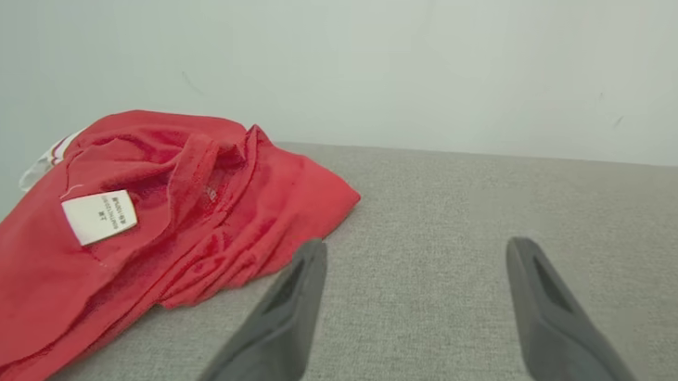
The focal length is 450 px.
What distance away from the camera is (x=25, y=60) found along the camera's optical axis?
68.0cm

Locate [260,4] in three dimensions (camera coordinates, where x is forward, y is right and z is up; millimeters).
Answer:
(597, -94, 229)

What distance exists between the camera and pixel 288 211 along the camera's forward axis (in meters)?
0.295

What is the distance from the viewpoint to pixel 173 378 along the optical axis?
0.220 meters

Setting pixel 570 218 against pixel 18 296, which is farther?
pixel 570 218

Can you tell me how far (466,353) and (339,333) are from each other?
0.220ft

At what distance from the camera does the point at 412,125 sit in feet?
2.047

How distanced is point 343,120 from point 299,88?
7.2cm

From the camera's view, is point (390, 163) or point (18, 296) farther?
point (390, 163)

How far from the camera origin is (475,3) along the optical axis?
0.550 metres

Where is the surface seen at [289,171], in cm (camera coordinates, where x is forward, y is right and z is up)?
(34.8, -3.5, 1.4)

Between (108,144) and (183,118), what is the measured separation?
0.074 m

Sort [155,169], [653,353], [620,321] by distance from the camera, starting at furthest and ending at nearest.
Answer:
1. [155,169]
2. [620,321]
3. [653,353]

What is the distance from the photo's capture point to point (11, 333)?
225 mm

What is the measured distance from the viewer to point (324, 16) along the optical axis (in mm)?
588

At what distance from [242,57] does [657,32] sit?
53.1cm

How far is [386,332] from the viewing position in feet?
0.756

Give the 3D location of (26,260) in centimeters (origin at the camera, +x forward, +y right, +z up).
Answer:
(25.1, -16.1, -3.7)

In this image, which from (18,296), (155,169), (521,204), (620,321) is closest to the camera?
(620,321)

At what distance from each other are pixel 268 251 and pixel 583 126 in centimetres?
50.4

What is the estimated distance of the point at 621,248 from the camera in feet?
0.908

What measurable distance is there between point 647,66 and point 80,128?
78.9 centimetres

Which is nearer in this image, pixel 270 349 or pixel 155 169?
pixel 270 349
